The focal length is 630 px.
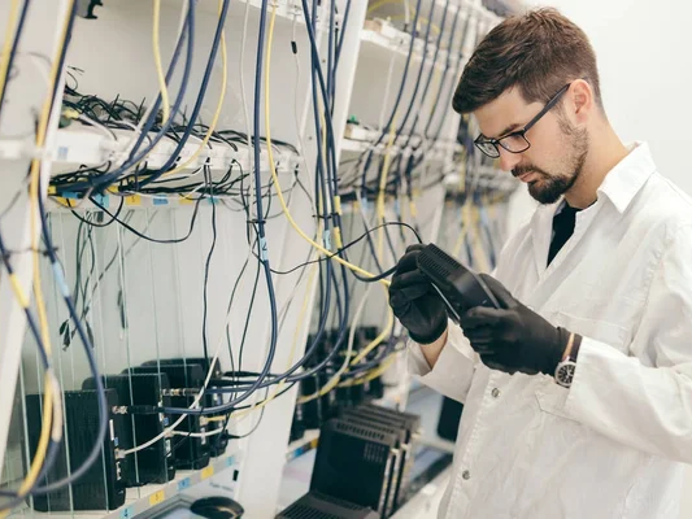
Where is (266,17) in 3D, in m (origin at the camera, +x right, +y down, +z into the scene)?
(-0.17, -0.51, 1.34)

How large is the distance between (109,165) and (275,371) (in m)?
0.79

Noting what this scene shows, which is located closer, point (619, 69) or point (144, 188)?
point (144, 188)

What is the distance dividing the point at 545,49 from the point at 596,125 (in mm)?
194

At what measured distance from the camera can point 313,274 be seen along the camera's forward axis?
1.57 metres

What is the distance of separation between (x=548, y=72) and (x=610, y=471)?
0.81 meters

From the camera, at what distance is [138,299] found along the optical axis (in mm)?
1433

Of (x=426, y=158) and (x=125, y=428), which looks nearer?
(x=125, y=428)

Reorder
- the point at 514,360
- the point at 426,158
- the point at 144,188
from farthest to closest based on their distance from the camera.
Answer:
1. the point at 426,158
2. the point at 144,188
3. the point at 514,360

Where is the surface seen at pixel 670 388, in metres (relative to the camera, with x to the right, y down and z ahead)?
(0.57, 0.22, 1.08)

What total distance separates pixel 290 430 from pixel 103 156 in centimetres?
101

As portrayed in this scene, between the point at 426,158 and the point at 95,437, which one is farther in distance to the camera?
the point at 426,158

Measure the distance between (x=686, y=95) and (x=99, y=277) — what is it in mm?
2332

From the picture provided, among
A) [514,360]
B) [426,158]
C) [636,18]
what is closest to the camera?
[514,360]

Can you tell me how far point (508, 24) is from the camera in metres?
1.33

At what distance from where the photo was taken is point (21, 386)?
3.86ft

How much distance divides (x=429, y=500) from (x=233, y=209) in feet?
4.11

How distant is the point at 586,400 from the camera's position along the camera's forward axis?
3.72 feet

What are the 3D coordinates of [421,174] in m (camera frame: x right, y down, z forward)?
(0.28, -0.31, 2.32)

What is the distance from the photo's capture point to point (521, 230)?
1562mm

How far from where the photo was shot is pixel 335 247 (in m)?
1.60

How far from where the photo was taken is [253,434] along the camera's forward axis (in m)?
1.70

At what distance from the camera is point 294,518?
1643 millimetres
